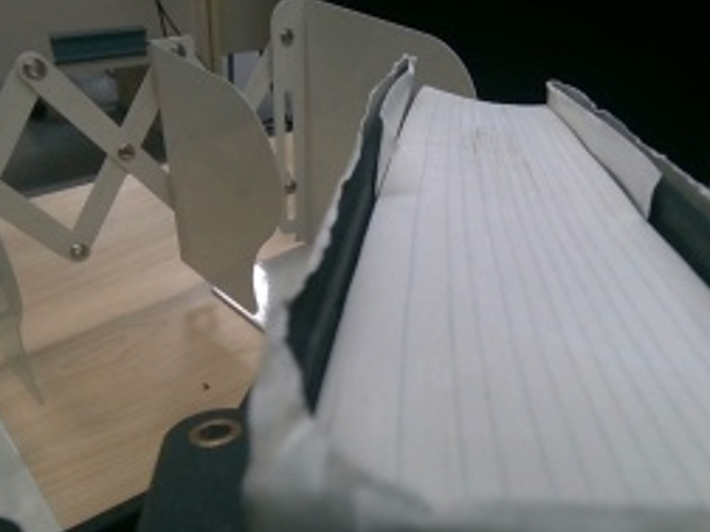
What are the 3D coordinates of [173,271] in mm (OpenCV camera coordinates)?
(-118, 4, 418)

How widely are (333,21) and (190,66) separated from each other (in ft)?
0.31

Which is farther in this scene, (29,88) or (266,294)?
(266,294)

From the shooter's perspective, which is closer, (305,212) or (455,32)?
(305,212)

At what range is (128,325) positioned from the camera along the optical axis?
1.218 feet

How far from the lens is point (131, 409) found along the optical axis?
0.32 metres

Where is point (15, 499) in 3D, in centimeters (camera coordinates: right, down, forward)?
(-14.4, 10.1, 27.3)

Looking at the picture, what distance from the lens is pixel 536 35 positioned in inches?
42.94

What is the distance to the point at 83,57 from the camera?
1.49 metres

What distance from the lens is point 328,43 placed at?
366 mm

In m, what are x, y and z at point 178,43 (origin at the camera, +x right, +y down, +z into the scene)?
(-0.089, -0.114, 0.330)

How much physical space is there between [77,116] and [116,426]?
0.499ft

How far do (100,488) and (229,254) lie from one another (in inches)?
5.15

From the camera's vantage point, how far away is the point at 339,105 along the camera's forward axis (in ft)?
1.24

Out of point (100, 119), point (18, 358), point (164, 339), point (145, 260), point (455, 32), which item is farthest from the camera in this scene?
point (455, 32)

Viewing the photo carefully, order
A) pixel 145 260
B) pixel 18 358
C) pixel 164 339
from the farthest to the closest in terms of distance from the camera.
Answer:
pixel 145 260 → pixel 164 339 → pixel 18 358

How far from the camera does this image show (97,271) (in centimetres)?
41.2

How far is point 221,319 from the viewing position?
0.38 m

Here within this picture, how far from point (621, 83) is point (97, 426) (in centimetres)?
92.1

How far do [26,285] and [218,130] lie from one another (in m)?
0.18

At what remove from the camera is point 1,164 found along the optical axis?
0.30m

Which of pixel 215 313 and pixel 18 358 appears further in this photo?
pixel 215 313

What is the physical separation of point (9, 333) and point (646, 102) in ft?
3.00
